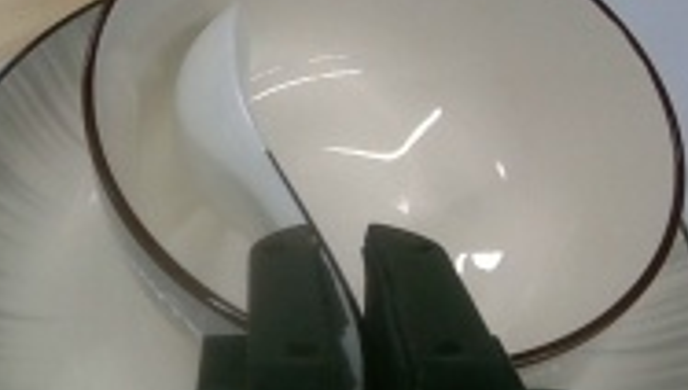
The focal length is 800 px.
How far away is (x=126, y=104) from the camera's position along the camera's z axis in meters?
0.15

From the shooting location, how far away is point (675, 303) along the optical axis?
197mm

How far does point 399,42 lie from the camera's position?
19.6 cm

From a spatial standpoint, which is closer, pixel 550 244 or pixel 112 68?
pixel 112 68

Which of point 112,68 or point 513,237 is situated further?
point 513,237

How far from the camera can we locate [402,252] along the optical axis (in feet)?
0.33

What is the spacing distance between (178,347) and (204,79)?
0.206 feet

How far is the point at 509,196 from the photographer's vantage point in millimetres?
199

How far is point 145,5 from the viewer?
157 mm

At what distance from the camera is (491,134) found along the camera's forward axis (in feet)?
0.66

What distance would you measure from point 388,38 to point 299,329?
0.408 ft

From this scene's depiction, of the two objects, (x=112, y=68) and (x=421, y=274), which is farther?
(x=112, y=68)

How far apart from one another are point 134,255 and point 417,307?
0.05 metres

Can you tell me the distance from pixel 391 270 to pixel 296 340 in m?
0.02

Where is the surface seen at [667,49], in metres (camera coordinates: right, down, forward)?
(0.110, -0.050, 0.290)

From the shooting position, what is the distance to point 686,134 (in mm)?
271

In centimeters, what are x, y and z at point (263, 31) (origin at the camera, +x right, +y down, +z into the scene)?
(-1.9, -3.7, 18.4)
